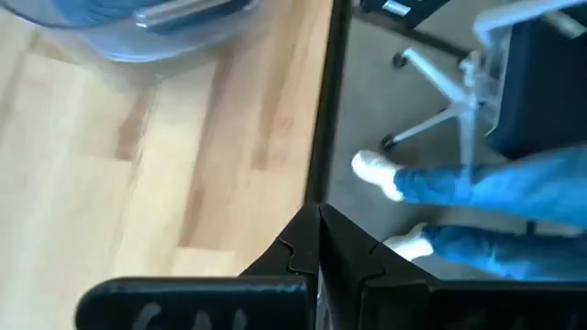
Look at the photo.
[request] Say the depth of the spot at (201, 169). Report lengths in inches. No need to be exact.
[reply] It's 9 in away.
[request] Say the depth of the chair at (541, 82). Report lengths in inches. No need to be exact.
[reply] It's 34 in away.
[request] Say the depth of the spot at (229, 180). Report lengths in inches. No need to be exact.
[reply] It's 9 in away.
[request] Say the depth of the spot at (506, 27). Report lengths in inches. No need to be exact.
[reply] It's 35 in away.
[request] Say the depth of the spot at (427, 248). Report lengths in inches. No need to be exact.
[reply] It's 45 in away.
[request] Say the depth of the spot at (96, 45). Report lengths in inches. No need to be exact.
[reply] It's 9 in away.
